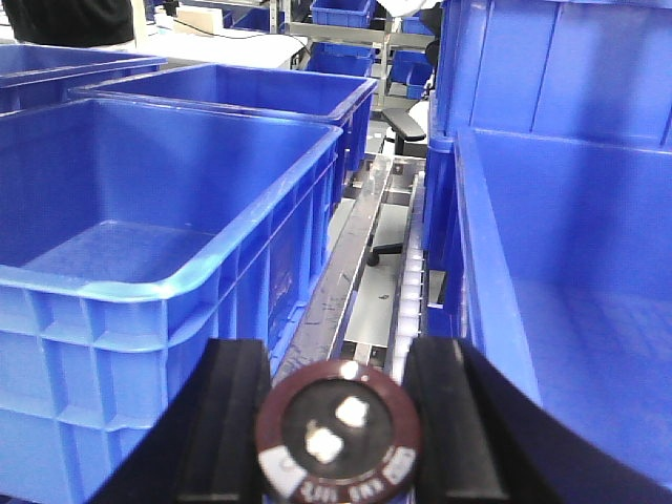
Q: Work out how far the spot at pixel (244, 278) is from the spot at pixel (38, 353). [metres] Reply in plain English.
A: The actual distance between the spot at pixel (244, 278) and the spot at pixel (38, 353) is close to 0.108 metres.
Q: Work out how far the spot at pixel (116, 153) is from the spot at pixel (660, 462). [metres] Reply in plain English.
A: The actual distance between the spot at pixel (116, 153) and the spot at pixel (660, 462) is close to 0.615 metres.
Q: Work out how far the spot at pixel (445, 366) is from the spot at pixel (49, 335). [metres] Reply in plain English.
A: The actual distance between the spot at pixel (445, 366) and the spot at pixel (49, 335) is close to 0.189 metres.
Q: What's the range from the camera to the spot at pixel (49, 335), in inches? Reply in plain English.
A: From the lens, the spot at pixel (49, 335) is about 8.8 inches away.
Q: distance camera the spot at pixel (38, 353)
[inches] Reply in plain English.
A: From the lens, the spot at pixel (38, 353) is about 9.2 inches away.
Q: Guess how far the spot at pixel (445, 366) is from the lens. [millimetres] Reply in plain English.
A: Measured from the camera, the spot at pixel (445, 366) is 99 millimetres away.
